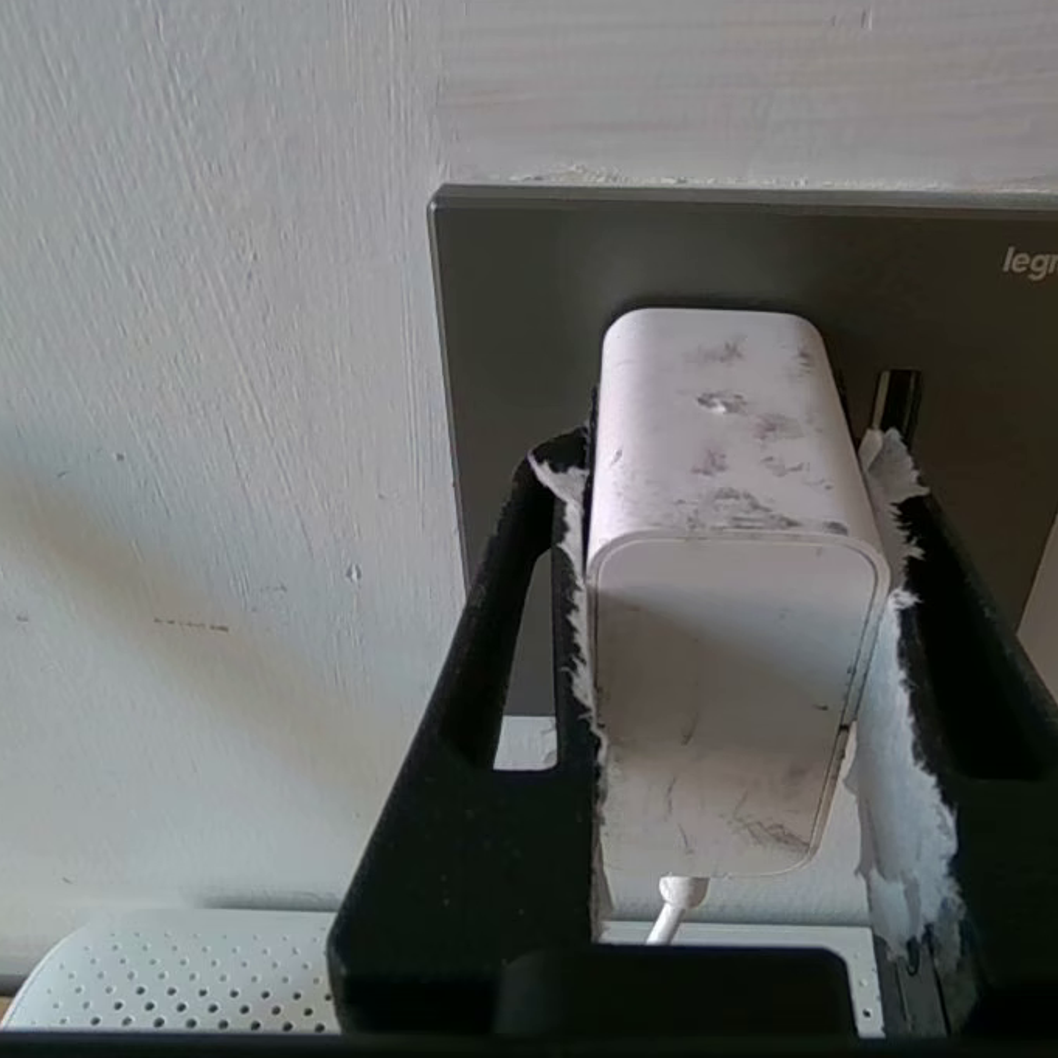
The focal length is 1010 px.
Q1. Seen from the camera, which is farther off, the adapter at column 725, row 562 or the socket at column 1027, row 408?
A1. The more distant is the socket.

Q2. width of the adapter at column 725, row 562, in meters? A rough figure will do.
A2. The adapter at column 725, row 562: about 0.03 meters.

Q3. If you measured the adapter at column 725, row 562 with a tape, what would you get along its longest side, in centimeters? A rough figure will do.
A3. 7 centimeters end to end.

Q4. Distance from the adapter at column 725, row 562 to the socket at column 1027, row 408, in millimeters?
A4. Close to 70 millimeters.

